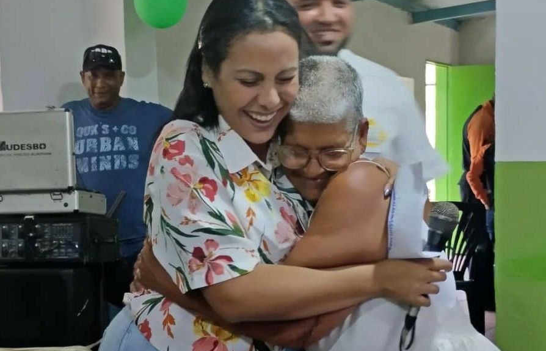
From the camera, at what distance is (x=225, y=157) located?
2.92 feet

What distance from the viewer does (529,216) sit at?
1731 millimetres

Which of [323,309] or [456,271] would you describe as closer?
[323,309]

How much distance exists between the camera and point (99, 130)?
109 inches

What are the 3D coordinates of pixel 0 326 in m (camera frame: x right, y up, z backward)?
(-0.99, -0.55, -2.09)

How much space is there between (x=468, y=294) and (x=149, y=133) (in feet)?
5.55

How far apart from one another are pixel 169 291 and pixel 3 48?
2.56 metres

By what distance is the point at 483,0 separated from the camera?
438 centimetres

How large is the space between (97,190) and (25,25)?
3.48 ft

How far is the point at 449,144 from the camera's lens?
3.99 meters

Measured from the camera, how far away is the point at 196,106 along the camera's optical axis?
3.07 feet

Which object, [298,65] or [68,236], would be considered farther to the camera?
[68,236]

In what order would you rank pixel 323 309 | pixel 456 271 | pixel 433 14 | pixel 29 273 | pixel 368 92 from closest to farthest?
pixel 323 309 → pixel 368 92 → pixel 29 273 → pixel 456 271 → pixel 433 14

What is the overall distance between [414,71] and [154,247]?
10.2 ft

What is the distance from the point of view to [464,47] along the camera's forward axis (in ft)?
15.9

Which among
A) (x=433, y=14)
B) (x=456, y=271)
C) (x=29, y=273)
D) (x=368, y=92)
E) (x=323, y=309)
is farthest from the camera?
(x=433, y=14)

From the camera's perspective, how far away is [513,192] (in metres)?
1.76

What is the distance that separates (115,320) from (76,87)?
2478 mm

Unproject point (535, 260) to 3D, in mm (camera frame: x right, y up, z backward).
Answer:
(783, -254, -1723)

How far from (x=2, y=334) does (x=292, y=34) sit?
176 centimetres

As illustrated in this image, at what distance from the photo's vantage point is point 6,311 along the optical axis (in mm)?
2088

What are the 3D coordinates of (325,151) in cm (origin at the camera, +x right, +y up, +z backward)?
(8, 4, -91)

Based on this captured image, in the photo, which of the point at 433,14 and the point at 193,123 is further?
the point at 433,14
